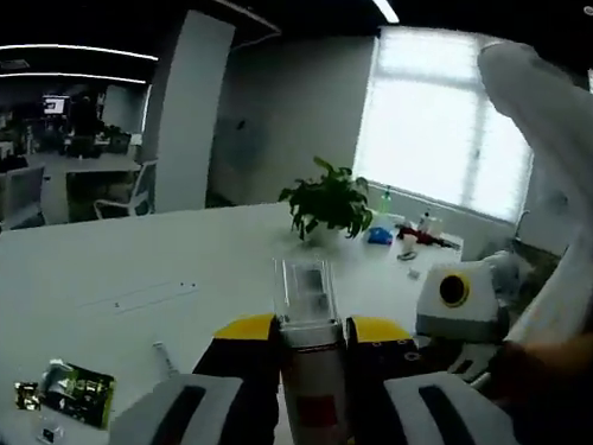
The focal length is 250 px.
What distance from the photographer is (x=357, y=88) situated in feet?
7.711

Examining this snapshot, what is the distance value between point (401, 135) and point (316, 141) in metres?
0.973

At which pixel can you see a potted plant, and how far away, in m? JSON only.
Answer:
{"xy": [329, 201], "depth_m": 0.978}

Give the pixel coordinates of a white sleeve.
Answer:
(567, 180)

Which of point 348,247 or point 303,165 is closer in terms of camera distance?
point 348,247

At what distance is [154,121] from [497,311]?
3.204m

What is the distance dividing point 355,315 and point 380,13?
2.966m

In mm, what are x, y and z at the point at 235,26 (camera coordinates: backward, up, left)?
(-2633, 2682, 900)

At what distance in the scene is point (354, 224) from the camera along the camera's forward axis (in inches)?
40.93

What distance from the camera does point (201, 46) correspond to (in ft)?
7.447

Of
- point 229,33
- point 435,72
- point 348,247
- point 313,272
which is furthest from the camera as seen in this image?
point 229,33

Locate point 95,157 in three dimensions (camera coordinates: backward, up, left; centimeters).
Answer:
(-216.4, 69.5, 237.1)

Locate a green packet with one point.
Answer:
[68, 391]

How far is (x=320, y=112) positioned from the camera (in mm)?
2647

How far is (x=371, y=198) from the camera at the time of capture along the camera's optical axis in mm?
2429

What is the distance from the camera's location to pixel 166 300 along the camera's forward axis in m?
0.550

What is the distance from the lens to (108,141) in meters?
2.833

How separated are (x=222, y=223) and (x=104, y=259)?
58.6 centimetres

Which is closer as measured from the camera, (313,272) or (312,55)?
(313,272)

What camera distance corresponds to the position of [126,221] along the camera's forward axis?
0.911 metres
